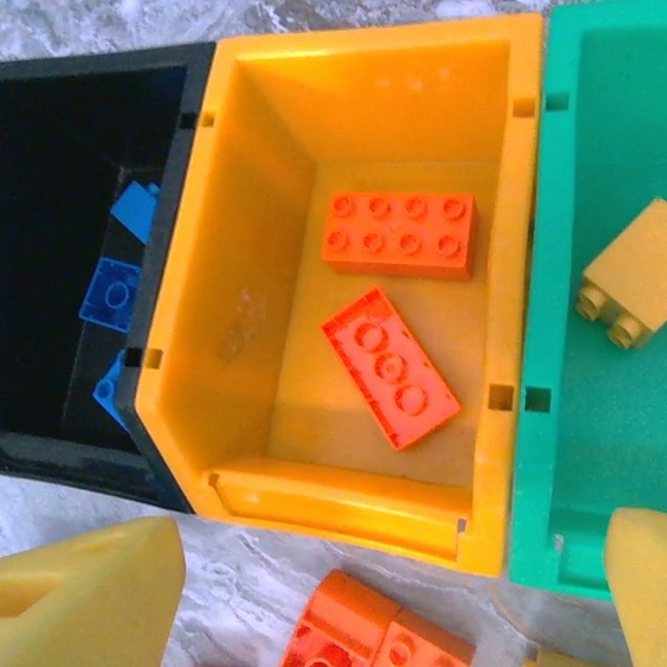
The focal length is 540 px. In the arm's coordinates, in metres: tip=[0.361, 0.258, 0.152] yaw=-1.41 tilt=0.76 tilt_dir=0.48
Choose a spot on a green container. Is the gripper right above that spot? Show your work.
Green container: at (664, 85)
Going straight down, the gripper lands at: (467, 515)
Offset right in the image ~ 0.073 m
Offset up in the image ~ 0.134 m
Image right, in the arm's axes = (cos(yaw), sin(yaw)) = (cos(-1.41), sin(-1.41)) = (0.160, -0.987)
Image up, in the arm's axes = (-sin(yaw), cos(yaw)) = (0.987, 0.160)
Move = offset right * image right + offset up * image up = 0.073 * (0.160, -0.987) + 0.134 * (0.987, 0.160) = (0.144, -0.051) m
Target = tip + move = (0.361, 0.258) + (0.144, -0.051) = (0.505, 0.207) m
Distance to move = sqrt(0.144**2 + (-0.051)**2) = 0.153 m
Lined up (within 0.02 m)? 0.153 >= 0.02, so no
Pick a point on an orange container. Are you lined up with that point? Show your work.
Orange container: at (360, 61)
Going straight down, the gripper lands at: (467, 515)
Offset right in the image ~ -0.025 m
Offset up in the image ~ 0.152 m
Image right, in the arm's axes = (cos(yaw), sin(yaw)) = (cos(-1.41), sin(-1.41)) = (0.160, -0.987)
Image up, in the arm's axes = (-sin(yaw), cos(yaw)) = (0.987, 0.160)
Move = offset right * image right + offset up * image up = -0.025 * (0.160, -0.987) + 0.152 * (0.987, 0.160) = (0.146, 0.049) m
Target = tip + move = (0.361, 0.258) + (0.146, 0.049) = (0.507, 0.307) m
Distance to move = sqrt(0.146**2 + 0.049**2) = 0.154 m
Lined up (within 0.02 m)? 0.154 >= 0.02, so no
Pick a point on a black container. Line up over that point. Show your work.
Black container: at (27, 111)
Going straight down, the gripper lands at: (467, 515)
Offset right in the image ~ -0.191 m
Offset up in the image ~ 0.177 m
Image right, in the arm's axes = (cos(yaw), sin(yaw)) = (cos(-1.41), sin(-1.41)) = (0.160, -0.987)
Image up, in the arm's axes = (-sin(yaw), cos(yaw)) = (0.987, 0.160)
Move = offset right * image right + offset up * image up = -0.191 * (0.160, -0.987) + 0.177 * (0.987, 0.160) = (0.144, 0.217) m
Target = tip + move = (0.361, 0.258) + (0.144, 0.217) = (0.505, 0.475) m
Distance to move = sqrt(0.144**2 + 0.217**2) = 0.260 m
Already lined up (within 0.02 m)? 0.260 >= 0.02, so no
